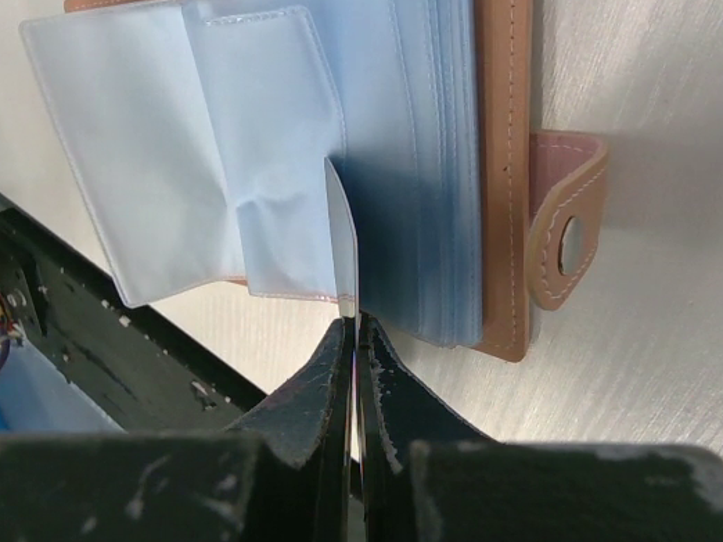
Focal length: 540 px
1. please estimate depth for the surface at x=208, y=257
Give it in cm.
Around 20.1 centimeters.
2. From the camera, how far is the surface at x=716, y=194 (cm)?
Around 10.3 centimeters.
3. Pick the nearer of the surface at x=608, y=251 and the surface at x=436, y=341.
The surface at x=608, y=251.
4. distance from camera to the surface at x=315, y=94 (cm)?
Around 14.4 centimeters.
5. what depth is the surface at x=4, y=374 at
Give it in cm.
Around 55.2 centimeters.
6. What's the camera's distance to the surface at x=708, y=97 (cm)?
Around 9.7 centimeters.
